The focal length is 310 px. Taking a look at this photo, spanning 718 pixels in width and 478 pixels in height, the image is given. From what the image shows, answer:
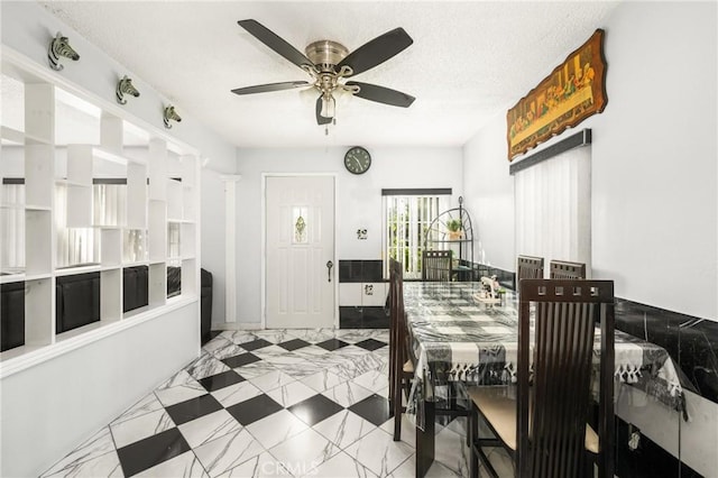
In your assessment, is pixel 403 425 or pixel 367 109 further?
pixel 367 109

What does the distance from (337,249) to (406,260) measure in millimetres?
987

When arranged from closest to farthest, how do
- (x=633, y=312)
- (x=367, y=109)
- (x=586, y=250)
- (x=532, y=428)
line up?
(x=532, y=428), (x=633, y=312), (x=586, y=250), (x=367, y=109)

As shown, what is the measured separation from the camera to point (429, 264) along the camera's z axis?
362 centimetres

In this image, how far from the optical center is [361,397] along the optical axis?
2.47 meters

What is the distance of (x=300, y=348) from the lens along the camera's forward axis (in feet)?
11.8

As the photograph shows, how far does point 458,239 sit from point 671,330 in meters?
2.35

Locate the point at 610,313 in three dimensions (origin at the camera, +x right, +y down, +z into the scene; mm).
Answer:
(914, 271, 1128)

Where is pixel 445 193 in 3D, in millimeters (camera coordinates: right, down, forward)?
(1207, -631, 4312)

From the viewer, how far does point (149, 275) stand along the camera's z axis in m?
2.74

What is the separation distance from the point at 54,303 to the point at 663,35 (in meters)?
3.41

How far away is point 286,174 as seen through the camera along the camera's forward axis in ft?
14.3

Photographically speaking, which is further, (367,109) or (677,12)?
(367,109)

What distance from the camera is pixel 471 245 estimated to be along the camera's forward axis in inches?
156

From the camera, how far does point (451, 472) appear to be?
172cm

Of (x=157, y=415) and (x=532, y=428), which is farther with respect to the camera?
(x=157, y=415)

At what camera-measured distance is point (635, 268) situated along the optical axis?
157cm

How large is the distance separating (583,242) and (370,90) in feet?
5.51

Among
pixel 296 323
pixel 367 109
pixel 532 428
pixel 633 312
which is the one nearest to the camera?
pixel 532 428

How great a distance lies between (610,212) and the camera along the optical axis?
1.74 metres

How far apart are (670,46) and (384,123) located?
92.7 inches

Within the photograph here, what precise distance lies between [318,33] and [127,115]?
156cm

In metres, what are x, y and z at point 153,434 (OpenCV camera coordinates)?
(-1.34, 1.27, 2.02)
